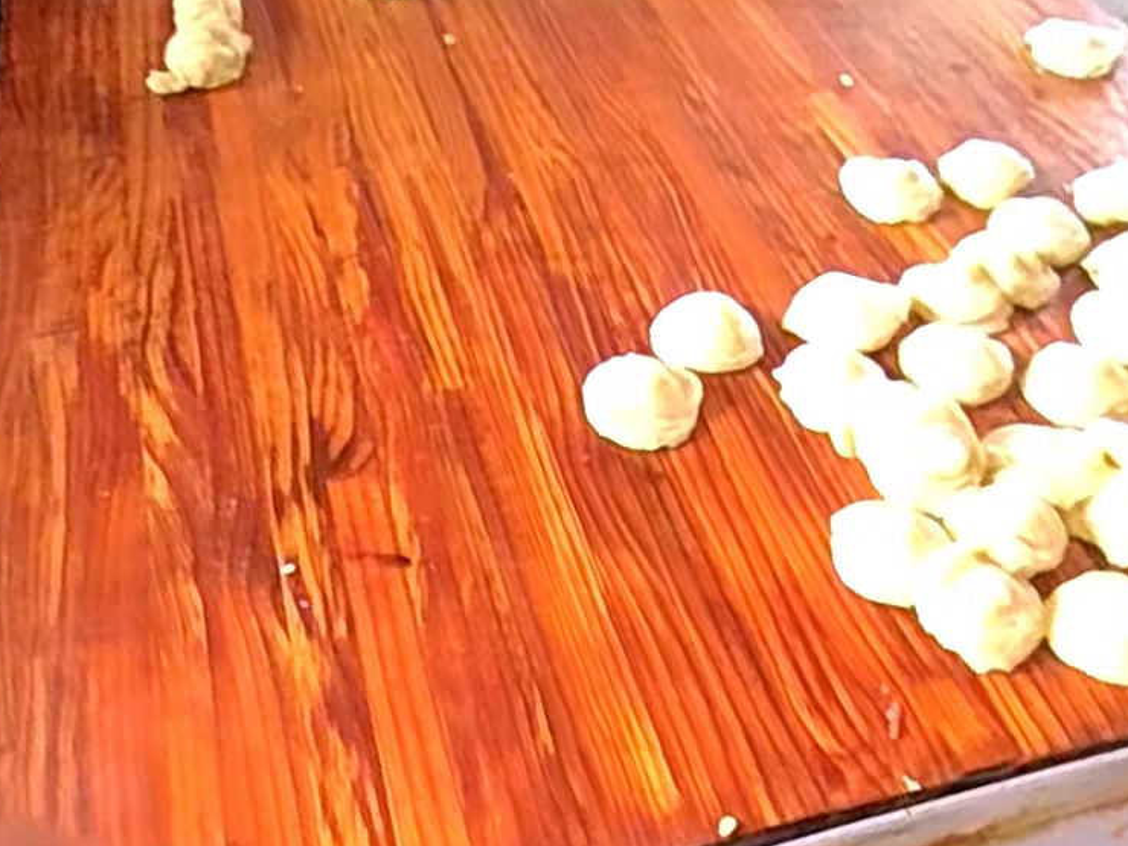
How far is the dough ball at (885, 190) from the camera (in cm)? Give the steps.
Edges: (839, 187), (944, 196)
True size: about 9.6 cm
Apparent size = sqrt((944 - 839)^2 + (196 - 187)^2) = 105 px
Focal length: about 1050 px
Depth = focal length * true size / apparent size = 1050 * 9.6 / 105 = 96.0 cm
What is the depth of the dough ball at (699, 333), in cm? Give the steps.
Edges: (649, 335), (762, 336)
True size: about 9.1 cm
Apparent size = sqrt((762 - 649)^2 + (336 - 335)^2) = 113 px
Depth = focal length * true size / apparent size = 1050 * 9.1 / 113 = 84.6 cm
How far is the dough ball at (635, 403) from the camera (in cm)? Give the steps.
Edges: (581, 401), (702, 401)
True size: about 9.2 cm
Apparent size = 702 - 581 = 121 px
Depth = focal length * true size / apparent size = 1050 * 9.2 / 121 = 79.8 cm
